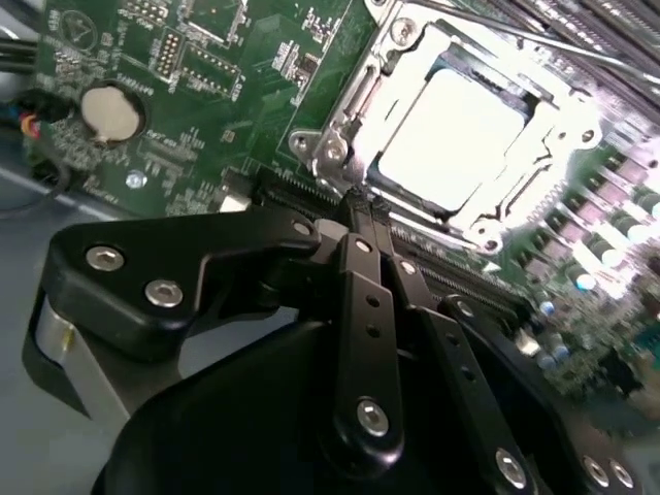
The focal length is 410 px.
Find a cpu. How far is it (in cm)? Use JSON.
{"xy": [451, 137], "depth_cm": 14.8}
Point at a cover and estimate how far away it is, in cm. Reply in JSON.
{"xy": [505, 201], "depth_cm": 16.4}
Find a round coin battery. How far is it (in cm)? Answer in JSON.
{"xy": [108, 114], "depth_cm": 14.7}
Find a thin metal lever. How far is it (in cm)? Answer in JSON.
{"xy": [516, 34], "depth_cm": 13.6}
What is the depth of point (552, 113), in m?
0.145
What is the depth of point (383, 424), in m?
0.062
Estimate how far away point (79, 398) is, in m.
0.072
